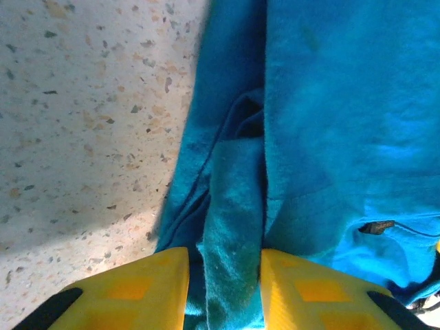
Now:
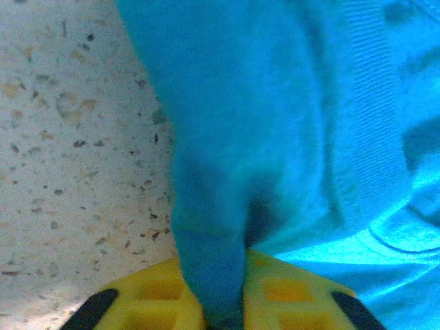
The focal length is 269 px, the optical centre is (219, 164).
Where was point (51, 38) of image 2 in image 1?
out of view
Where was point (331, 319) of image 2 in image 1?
on the gripper
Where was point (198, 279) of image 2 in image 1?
on the gripper
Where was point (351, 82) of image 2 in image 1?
out of view
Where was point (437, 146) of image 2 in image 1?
out of view
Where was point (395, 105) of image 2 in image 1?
out of view
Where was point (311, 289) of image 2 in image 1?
on the gripper
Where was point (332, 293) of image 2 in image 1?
on the gripper
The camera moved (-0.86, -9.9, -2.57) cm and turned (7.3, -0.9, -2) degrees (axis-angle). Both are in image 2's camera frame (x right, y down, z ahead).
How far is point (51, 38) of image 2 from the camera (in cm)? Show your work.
Match in image 1: out of view, so can't triangulate
Depth ≈ 5.9 cm
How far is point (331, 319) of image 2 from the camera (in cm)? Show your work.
Match in image 1: it moves with the camera, so can't triangulate
Depth ≈ 5.3 cm
